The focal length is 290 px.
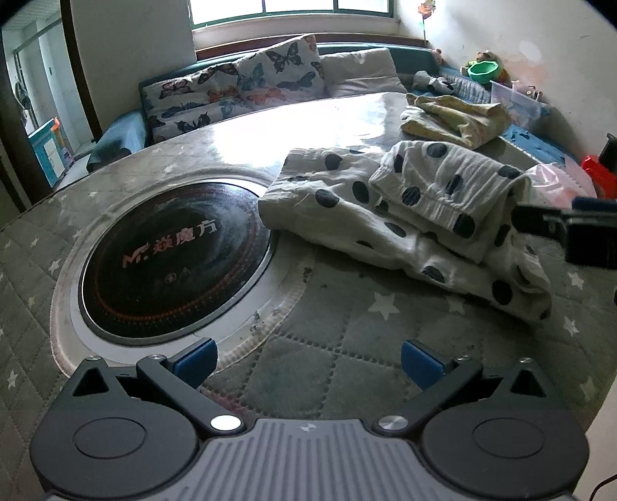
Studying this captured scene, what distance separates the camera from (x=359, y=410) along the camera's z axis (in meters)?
0.160

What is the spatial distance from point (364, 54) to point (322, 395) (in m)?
2.134

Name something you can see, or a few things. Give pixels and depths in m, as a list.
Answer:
- black round hob [172,262]: 0.259 m
- quilted round table [324,347]: 0.191 m

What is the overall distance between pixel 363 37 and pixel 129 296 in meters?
2.600

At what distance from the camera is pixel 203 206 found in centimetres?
31.7

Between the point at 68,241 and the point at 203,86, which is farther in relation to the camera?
the point at 203,86

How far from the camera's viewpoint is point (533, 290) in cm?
17.0

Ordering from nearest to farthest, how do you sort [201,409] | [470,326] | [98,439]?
[98,439] → [201,409] → [470,326]

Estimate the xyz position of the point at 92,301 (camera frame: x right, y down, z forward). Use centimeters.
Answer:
(-22.3, 3.2, 23.2)

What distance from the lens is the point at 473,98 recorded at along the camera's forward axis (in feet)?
5.188

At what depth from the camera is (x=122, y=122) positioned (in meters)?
1.153

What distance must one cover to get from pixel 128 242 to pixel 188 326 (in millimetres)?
160

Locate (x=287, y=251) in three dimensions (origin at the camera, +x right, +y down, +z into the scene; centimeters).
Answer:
(-2.0, -1.8, 25.7)

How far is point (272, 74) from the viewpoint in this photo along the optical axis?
146.2 centimetres

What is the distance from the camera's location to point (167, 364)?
0.096m

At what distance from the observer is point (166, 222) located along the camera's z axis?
303 millimetres

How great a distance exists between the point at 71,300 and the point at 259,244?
0.734 feet
